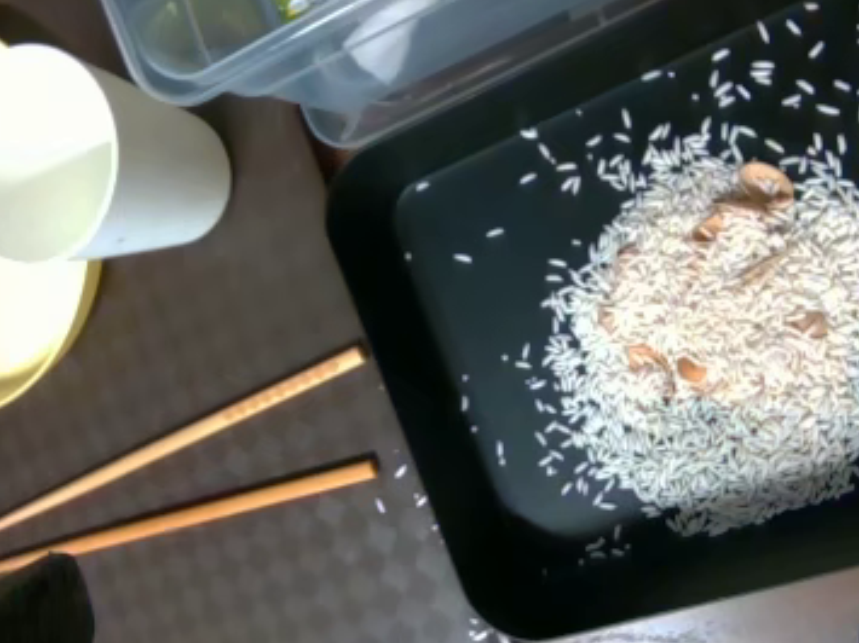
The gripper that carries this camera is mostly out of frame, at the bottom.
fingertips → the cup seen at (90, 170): 26.7 cm
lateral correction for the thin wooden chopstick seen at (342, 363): Left
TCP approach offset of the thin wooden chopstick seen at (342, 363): 22.3 cm
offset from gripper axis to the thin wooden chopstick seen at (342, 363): 5.4 cm to the left, then 7.5 cm down
